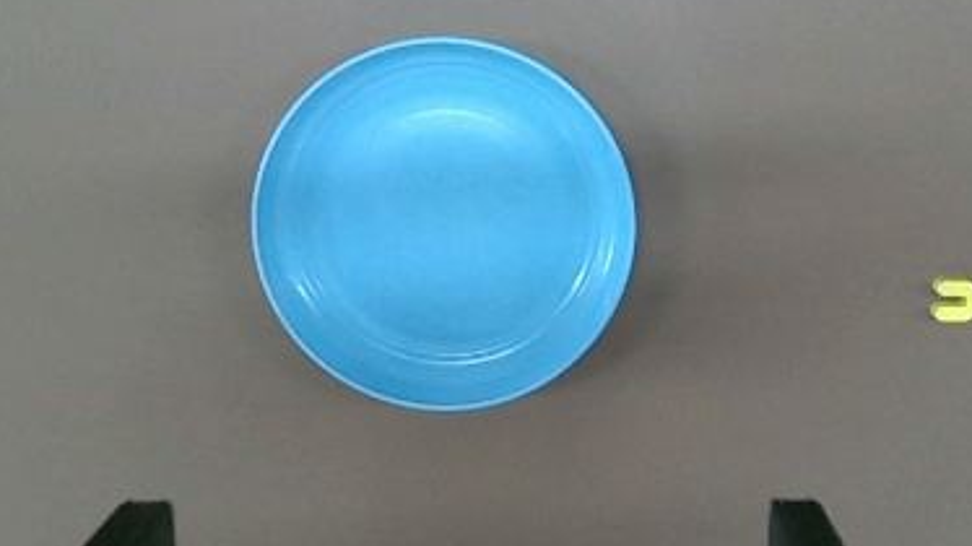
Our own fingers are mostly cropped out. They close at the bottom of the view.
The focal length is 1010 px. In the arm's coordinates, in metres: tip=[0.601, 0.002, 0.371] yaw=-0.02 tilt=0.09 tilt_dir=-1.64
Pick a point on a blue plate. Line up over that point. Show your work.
Blue plate: at (440, 193)
Where the gripper would land: (522, 131)
Gap right in the image ≈ -0.044 m
Gap up in the image ≈ -0.033 m
Image right, in the arm's axes = (cos(yaw), sin(yaw)) = (cos(-0.02), sin(-0.02)) = (1.000, -0.020)
Image up, in the arm's axes = (-sin(yaw), cos(yaw)) = (0.020, 1.000)
Move = gap right · image right + gap up · image up = -0.044 · (1.000, -0.020) + (-0.033) · (0.020, 1.000) = (-0.045, -0.032) m
Target = tip + move = (0.601, 0.002) + (-0.045, -0.032) = (0.556, -0.030) m
Length of the move = √((-0.045)² + (-0.032)²) = 0.055 m
Lined up before moving (within 0.02 m)? 0.055 ≥ 0.02, so no
